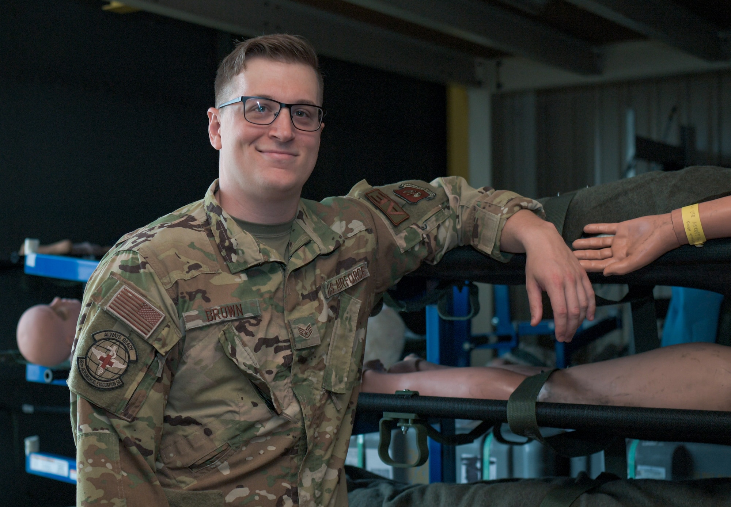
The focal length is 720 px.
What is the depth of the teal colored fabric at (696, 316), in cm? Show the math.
Opposite edges: (666, 316), (718, 316)
True size ≈ 21.0 cm
Size in pixels = 718 - 666 = 52 px
Distance = focal length * true size / size in pixels = 720 * 21.0 / 52 = 290.8 cm
